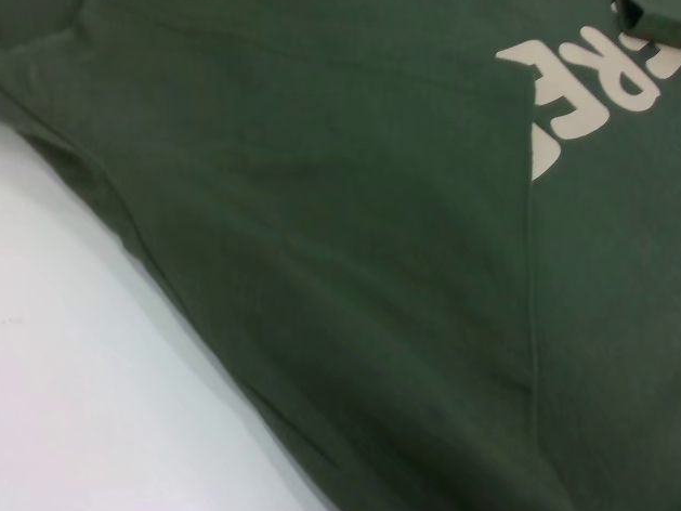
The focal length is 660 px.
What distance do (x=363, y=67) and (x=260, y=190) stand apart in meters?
0.077

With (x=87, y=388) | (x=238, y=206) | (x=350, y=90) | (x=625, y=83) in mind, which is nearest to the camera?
(x=87, y=388)

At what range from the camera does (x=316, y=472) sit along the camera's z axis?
19.3 cm

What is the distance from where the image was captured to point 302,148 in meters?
0.244

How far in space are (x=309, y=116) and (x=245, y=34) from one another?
45 millimetres

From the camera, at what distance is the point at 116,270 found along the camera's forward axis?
0.206 m

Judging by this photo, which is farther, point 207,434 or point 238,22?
point 238,22

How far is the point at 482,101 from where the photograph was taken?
0.281 metres

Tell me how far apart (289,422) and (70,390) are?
63mm

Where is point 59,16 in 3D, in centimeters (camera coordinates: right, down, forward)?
(-10.3, -8.7, 24.3)

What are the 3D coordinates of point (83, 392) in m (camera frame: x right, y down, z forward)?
(-0.073, 0.039, 0.188)

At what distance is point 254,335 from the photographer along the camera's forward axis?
20.4 centimetres

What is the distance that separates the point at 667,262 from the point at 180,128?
0.194 meters

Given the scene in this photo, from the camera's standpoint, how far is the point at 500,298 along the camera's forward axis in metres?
0.233

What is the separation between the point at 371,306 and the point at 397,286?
0.014 m

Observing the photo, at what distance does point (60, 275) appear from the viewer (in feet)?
0.659

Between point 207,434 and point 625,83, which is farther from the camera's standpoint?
point 625,83

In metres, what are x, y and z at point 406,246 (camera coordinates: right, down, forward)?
(0.024, -0.003, 0.235)

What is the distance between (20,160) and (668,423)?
0.234 metres

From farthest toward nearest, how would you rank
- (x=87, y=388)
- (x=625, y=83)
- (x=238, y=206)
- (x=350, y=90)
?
1. (x=625, y=83)
2. (x=350, y=90)
3. (x=238, y=206)
4. (x=87, y=388)

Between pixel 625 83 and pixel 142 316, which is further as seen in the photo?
pixel 625 83

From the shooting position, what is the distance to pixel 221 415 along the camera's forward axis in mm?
195

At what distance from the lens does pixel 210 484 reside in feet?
0.607
